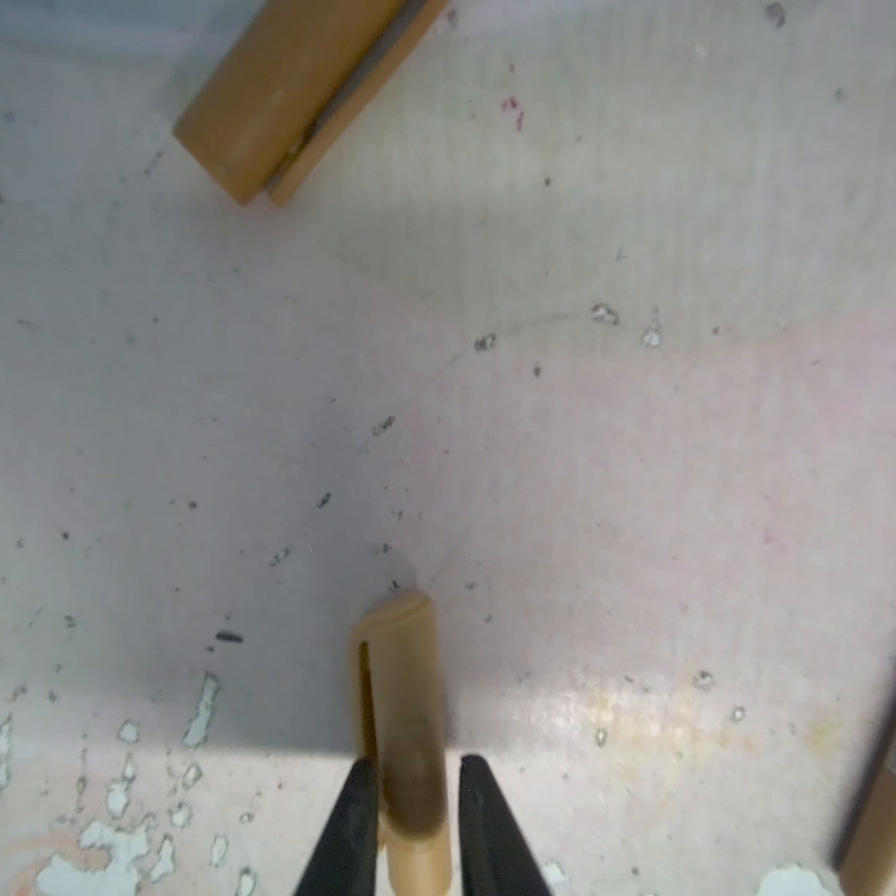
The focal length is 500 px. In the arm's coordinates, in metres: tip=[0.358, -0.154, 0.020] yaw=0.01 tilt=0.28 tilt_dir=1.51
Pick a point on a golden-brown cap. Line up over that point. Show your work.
Golden-brown cap: pixel (399, 674)
Spot straight below the gripper: (418, 764)
Gap right in the picture ≈ -0.003 m
Gap up in the picture ≈ 0.018 m
Picture right, in the arm's axes = (cos(yaw), sin(yaw)) = (cos(0.01), sin(0.01)) = (1.000, 0.010)
Picture up, in the arm's axes = (-sin(yaw), cos(yaw)) = (-0.010, 1.000)
Move = gap right × picture right + gap up × picture up = -0.003 × (1.000, 0.010) + 0.018 × (-0.010, 1.000) = (-0.003, 0.018) m
New position = tip + move = (0.358, -0.154) + (-0.003, 0.018) = (0.355, -0.136) m
Distance to move = √((-0.003)² + 0.018²) = 0.018 m
Already lined up (within 0.02 m)? 0.018 < 0.02, so yes
